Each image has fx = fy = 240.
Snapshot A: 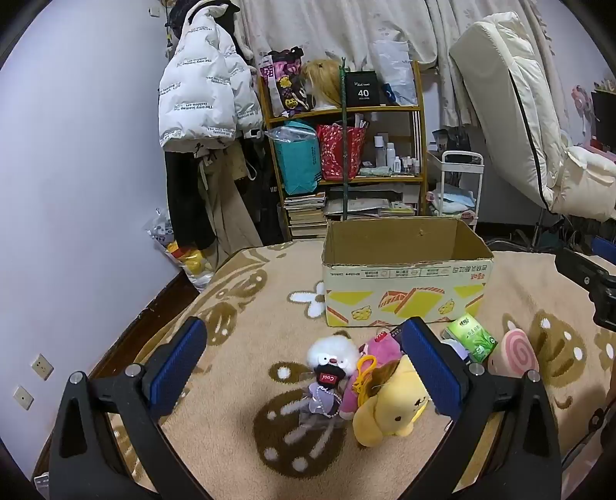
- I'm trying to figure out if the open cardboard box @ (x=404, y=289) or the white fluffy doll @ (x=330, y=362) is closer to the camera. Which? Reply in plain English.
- Should be the white fluffy doll.
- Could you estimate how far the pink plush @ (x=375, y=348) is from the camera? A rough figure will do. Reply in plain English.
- Close to 26 centimetres.
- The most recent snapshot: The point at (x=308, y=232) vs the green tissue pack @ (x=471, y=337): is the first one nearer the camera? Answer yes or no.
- no
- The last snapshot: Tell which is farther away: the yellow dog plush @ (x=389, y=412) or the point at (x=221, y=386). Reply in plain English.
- The point at (x=221, y=386) is the farther one.
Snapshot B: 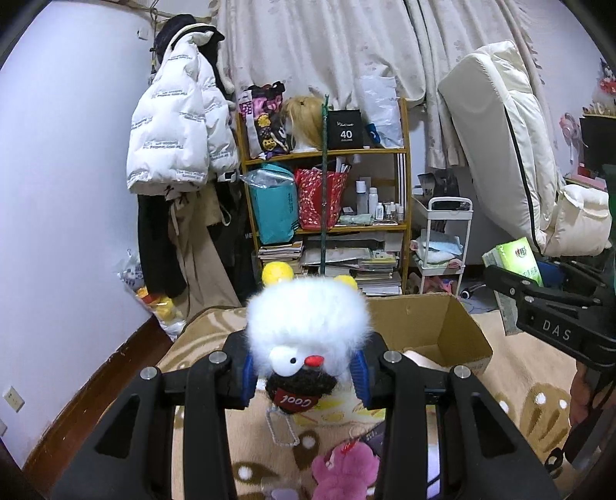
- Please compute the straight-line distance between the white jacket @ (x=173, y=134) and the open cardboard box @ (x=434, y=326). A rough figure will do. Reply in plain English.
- 83 centimetres or so.
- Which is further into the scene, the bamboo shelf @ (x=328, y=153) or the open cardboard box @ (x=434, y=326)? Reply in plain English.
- It's the bamboo shelf.
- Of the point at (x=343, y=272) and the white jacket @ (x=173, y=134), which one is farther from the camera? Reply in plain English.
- The point at (x=343, y=272), by depth.
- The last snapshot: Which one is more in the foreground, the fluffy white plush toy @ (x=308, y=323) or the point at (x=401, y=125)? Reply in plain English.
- The fluffy white plush toy @ (x=308, y=323) is in front.
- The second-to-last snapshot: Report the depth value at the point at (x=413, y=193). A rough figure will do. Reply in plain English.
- The depth is 104 centimetres.
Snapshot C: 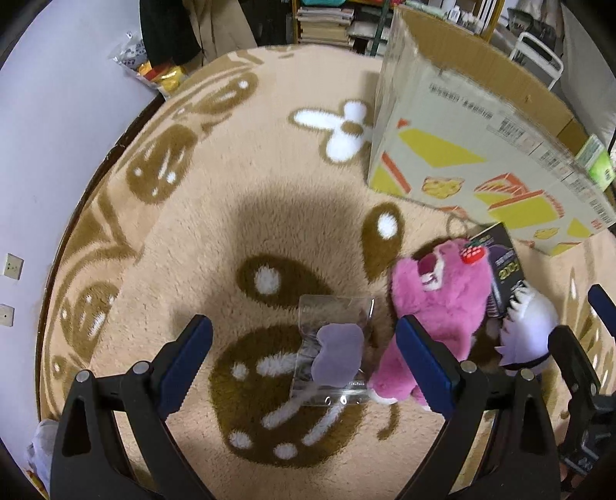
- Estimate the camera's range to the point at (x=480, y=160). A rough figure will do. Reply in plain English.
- That's 10 centimetres.
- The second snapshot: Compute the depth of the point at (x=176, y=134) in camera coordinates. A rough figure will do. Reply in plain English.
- That's 60 centimetres.
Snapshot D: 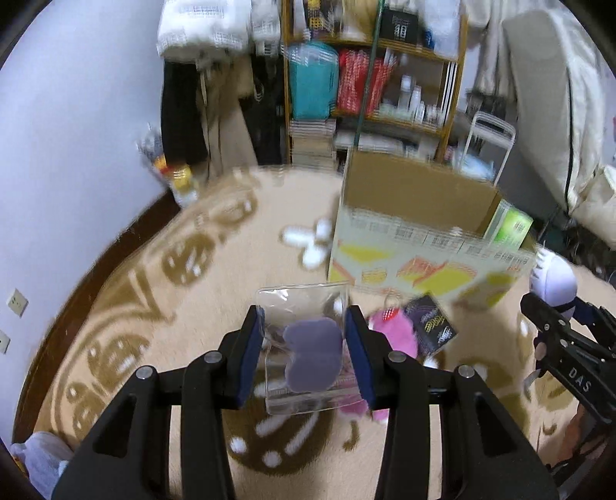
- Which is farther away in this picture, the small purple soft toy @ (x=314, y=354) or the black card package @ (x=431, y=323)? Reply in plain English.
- The black card package lies farther out.
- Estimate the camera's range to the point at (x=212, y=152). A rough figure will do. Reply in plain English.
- About 92 centimetres from the camera.
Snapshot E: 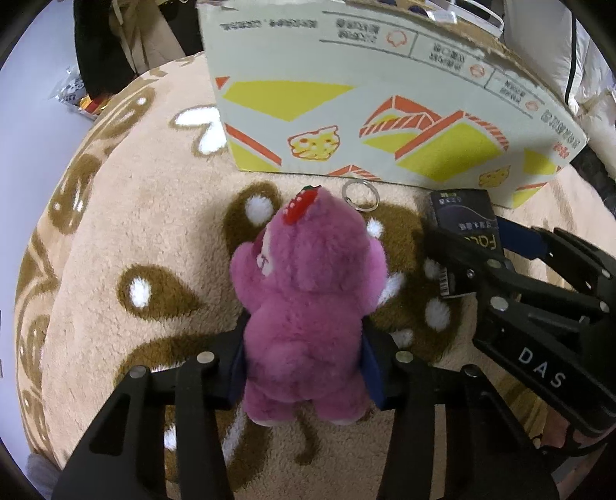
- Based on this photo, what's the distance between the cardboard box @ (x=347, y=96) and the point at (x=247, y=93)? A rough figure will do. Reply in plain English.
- They're about 4 centimetres apart.
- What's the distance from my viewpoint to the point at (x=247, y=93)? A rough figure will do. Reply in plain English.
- 9 centimetres.
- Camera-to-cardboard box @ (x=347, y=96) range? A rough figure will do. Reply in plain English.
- The cardboard box @ (x=347, y=96) sits about 9 centimetres away.
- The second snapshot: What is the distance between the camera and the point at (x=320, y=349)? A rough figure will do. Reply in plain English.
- The camera is 8 centimetres from the point at (x=320, y=349).
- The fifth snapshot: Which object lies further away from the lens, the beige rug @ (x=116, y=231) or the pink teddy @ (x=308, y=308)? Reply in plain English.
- I'd go with the beige rug.
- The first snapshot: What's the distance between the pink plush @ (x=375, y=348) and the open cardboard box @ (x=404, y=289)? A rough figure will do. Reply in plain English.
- roughly 8 centimetres
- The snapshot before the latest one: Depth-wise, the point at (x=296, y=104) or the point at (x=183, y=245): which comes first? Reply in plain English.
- The point at (x=183, y=245) is the nearer one.
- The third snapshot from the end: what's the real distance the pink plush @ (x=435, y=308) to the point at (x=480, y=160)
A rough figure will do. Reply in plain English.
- approx 9 centimetres
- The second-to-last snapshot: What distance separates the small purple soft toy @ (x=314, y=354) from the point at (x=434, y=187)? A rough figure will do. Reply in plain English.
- Roughly 30 centimetres.
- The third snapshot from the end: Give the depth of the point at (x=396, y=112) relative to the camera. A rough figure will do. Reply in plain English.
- Around 10 centimetres.
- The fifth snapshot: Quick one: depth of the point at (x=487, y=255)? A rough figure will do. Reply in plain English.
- That's 9 centimetres.
